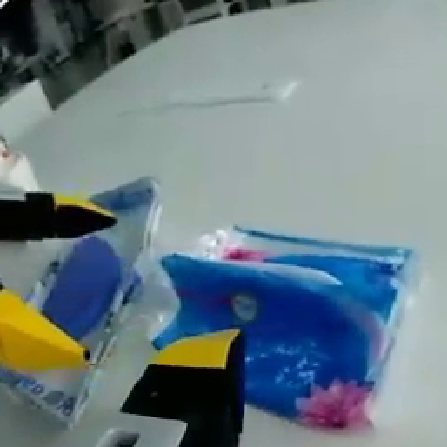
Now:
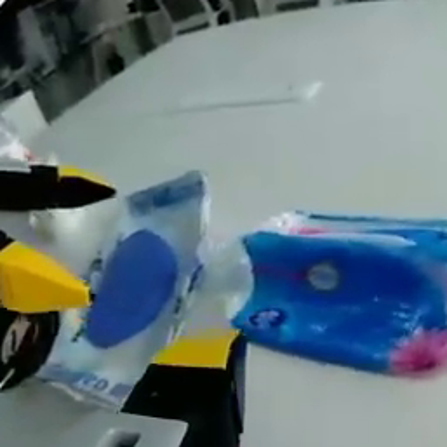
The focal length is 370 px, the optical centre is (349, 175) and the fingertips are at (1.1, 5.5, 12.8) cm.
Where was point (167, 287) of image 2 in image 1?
[109, 297]
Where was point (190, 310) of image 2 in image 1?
[123, 325]
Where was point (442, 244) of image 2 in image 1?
[368, 285]
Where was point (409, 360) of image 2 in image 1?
[321, 414]
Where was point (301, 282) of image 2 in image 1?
[224, 311]
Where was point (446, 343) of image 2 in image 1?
[359, 402]
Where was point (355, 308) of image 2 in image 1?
[274, 346]
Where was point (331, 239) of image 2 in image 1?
[247, 268]
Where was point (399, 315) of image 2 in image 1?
[318, 360]
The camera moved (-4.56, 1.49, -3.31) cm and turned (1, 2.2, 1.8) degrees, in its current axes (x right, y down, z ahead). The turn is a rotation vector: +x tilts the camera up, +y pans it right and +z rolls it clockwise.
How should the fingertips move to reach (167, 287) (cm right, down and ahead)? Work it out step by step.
In image 1: (109, 297)
Lens distortion: too large to triangulate
Depth by eye ≈ 23.0 cm
Right of the camera ≈ -12.9 cm
Down from the camera ≈ 8.0 cm
Offset = (right, down, depth) - fingertips = (-12.9, 8.0, 23.0) - (1.1, 5.5, 12.8) = (-14.0, 2.5, 10.2) cm
Would the fingertips close on that exact spot? no
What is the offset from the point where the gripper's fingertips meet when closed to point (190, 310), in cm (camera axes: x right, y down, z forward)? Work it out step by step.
In image 1: (123, 325)
Lens distortion: too large to triangulate
Depth by eye ≈ 22.4 cm
Right of the camera ≈ -10.9 cm
Down from the camera ≈ 9.3 cm
Offset = (right, down, depth) - fingertips = (-10.9, 9.3, 22.4) - (1.1, 5.5, 12.8) = (-12.0, 3.8, 9.6) cm
Would the fingertips close on that exact spot? no
